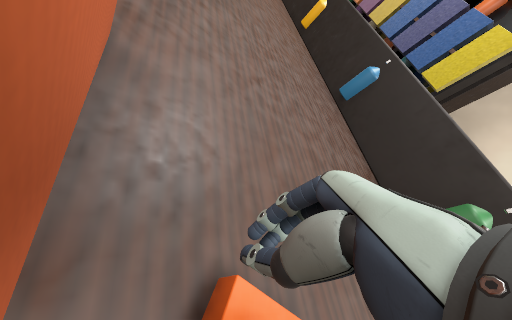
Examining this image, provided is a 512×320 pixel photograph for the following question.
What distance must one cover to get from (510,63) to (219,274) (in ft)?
7.00

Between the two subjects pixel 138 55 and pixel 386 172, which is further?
pixel 386 172

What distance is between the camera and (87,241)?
15.1 centimetres

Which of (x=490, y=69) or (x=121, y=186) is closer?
(x=121, y=186)

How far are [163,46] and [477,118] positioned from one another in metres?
2.72

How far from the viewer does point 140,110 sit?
0.777 ft

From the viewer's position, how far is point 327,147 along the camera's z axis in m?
0.62

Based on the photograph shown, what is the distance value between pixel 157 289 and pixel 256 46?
68.7 cm

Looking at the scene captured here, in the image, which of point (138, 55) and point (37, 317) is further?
point (138, 55)

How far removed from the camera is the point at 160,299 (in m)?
0.16

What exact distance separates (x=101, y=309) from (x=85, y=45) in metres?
0.18

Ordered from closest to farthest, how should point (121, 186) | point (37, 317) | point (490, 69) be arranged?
point (37, 317)
point (121, 186)
point (490, 69)

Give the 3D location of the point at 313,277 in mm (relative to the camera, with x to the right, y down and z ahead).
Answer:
(23, 48, 78)

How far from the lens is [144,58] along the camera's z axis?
0.28 m

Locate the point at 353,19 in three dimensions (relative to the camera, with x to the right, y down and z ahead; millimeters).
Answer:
(545, -785, 1066)

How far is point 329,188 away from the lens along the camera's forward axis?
0.321ft

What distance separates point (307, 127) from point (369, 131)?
1.555ft

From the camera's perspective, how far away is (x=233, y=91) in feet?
1.32

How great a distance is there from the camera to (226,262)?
0.712 feet

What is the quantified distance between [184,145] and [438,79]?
6.190 ft

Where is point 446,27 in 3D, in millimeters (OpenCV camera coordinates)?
(1397, -972, 1399)

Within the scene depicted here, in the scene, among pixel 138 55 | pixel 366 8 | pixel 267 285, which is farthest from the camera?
pixel 366 8

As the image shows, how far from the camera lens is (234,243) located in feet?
0.77
